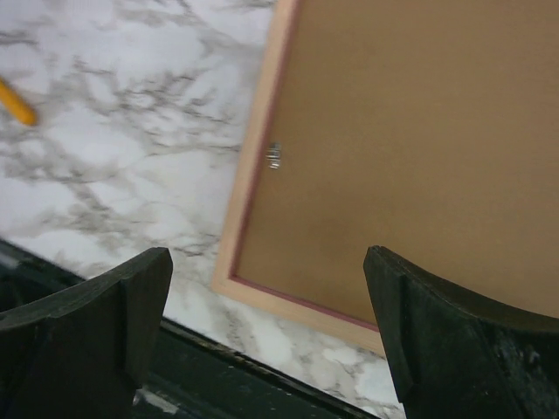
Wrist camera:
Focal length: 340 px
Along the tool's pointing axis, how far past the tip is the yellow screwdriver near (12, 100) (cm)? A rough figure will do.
25
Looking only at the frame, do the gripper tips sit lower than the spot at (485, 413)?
no
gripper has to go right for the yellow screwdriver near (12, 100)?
no
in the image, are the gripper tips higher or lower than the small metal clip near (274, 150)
lower
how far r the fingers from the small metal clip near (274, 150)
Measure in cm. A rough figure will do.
15
